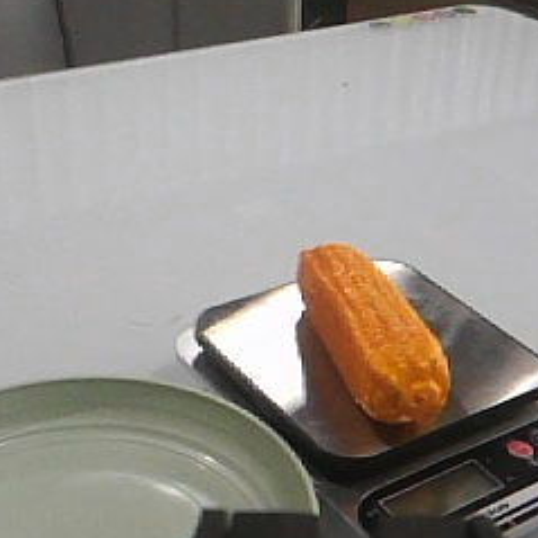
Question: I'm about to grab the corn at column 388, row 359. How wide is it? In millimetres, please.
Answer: 44 mm

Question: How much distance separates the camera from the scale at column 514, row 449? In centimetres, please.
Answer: 50.5 cm

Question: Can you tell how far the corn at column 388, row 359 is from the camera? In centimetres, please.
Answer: 47.2 cm

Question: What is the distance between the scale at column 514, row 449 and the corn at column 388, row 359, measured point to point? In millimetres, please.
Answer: 80 mm

